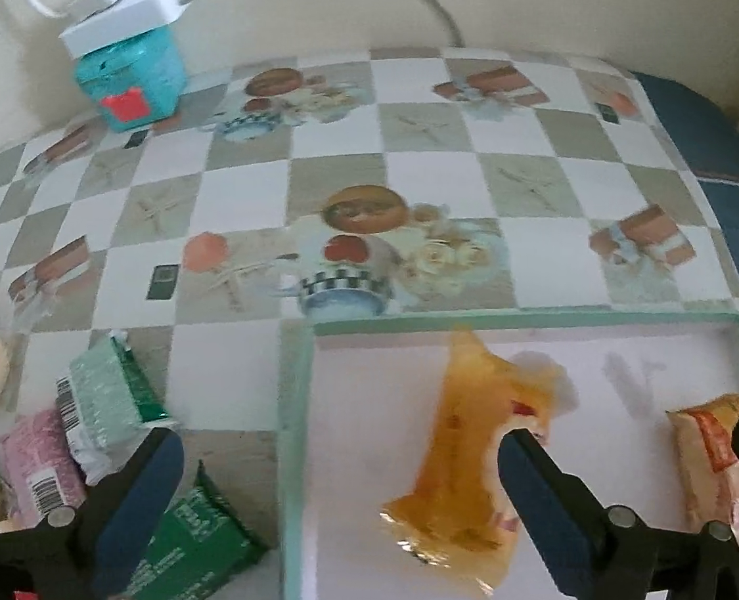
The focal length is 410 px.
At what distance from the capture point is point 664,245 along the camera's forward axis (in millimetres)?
239

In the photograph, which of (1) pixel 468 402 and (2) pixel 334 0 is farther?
(2) pixel 334 0

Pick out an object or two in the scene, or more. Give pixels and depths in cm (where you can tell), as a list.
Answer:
- yellow bread packet (462,461): 14.3 cm
- white power strip (125,16): 21.4 cm
- orange Swiss roll packet (711,471)

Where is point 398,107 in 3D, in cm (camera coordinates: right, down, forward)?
(2.5, -15.6, 30.0)

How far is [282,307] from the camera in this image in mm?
223

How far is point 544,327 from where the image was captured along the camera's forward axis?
0.646 ft

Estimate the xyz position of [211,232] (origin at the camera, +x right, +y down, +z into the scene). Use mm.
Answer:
(-103, -45, 249)

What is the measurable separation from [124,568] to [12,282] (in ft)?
1.041

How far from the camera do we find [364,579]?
0.157m

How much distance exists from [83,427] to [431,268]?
0.215 metres

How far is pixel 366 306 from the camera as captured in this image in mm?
223

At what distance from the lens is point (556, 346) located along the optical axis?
0.207 meters

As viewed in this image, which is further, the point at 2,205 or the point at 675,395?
the point at 2,205

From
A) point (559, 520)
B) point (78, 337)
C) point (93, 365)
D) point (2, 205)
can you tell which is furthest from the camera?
point (2, 205)

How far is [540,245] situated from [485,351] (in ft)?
0.351

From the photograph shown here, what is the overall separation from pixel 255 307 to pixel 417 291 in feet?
0.303

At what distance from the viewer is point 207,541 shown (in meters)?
0.146

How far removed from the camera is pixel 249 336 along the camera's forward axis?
216mm
